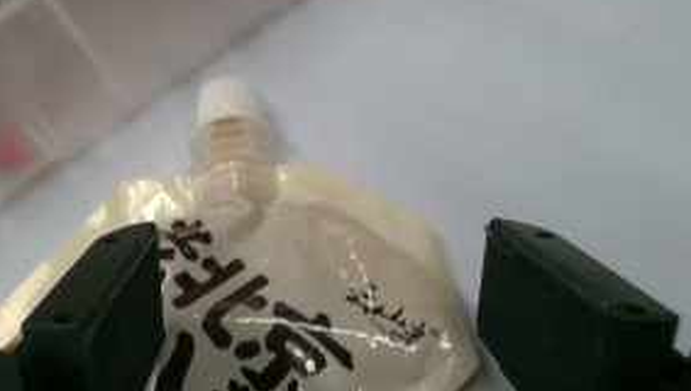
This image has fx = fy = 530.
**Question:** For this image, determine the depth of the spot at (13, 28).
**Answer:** 0.116 meters

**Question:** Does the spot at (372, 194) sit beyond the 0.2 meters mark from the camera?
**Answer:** No

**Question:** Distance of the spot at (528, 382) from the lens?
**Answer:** 0.081 meters

